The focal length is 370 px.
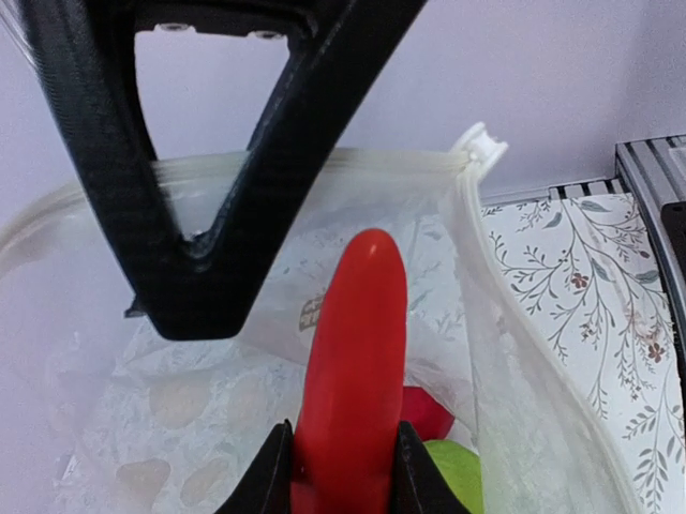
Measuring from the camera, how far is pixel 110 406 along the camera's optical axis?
0.438 meters

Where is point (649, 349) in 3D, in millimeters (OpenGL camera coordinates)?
(229, -72, -197)

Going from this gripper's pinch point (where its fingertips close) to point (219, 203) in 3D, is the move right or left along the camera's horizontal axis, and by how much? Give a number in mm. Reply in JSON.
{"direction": "left", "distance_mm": 19}

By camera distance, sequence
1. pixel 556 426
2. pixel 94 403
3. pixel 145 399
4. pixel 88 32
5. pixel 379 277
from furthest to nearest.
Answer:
pixel 94 403
pixel 145 399
pixel 556 426
pixel 379 277
pixel 88 32

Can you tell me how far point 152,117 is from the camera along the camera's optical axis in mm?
488

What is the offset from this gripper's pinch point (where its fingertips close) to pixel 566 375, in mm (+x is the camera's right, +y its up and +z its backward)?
(166, -38, -129)

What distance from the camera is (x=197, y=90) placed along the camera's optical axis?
43.8 centimetres

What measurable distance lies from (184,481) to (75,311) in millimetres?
347

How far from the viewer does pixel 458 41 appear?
0.309 metres

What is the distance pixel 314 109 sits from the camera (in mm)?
49

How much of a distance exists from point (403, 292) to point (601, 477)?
21.9cm

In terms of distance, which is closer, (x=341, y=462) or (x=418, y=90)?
(x=341, y=462)

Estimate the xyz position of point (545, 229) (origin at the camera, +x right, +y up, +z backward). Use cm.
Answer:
(20.0, 2.2, -31.8)

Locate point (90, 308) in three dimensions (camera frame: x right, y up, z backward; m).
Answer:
(-0.409, -0.093, -0.500)

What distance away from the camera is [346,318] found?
0.258ft

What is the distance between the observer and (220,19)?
0.181 ft

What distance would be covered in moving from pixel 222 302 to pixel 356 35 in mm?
46

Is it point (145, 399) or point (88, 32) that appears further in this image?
point (145, 399)

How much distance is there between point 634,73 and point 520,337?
309 millimetres

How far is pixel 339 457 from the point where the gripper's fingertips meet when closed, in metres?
0.019

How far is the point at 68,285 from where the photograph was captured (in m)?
0.471

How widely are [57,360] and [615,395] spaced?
26.70 inches

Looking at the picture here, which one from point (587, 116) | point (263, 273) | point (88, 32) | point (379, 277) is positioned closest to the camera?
point (88, 32)

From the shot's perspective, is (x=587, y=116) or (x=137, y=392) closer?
(x=587, y=116)

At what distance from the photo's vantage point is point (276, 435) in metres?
0.083

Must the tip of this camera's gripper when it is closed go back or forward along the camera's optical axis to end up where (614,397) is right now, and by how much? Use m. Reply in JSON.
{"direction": "forward", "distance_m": 0.098}

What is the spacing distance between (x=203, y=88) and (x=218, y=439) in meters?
0.428
